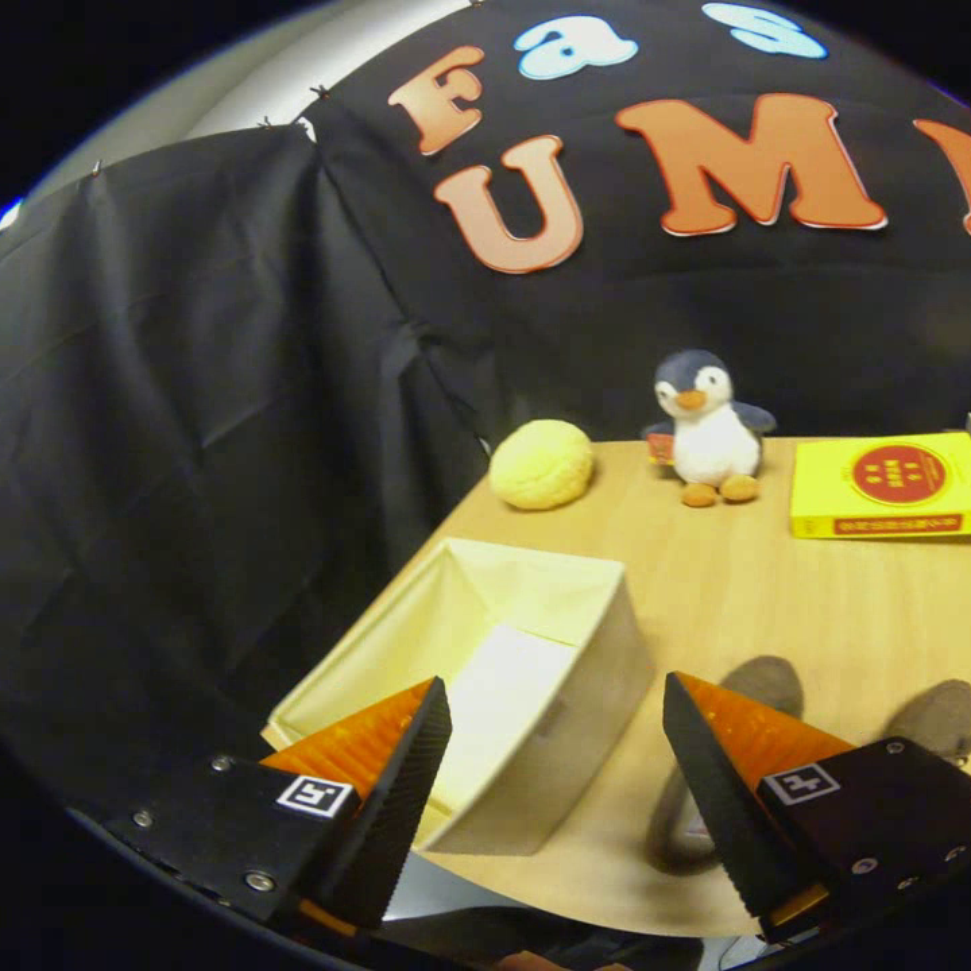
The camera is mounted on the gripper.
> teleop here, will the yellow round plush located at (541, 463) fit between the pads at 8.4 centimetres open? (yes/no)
no
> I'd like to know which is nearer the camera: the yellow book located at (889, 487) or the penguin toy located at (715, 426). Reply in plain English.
The yellow book is in front.
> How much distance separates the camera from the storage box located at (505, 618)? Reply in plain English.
That's 46.7 centimetres.
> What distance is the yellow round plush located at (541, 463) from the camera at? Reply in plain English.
Close to 63.1 centimetres.
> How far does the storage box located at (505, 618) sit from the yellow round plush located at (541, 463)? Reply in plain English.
My estimate is 26.9 centimetres.
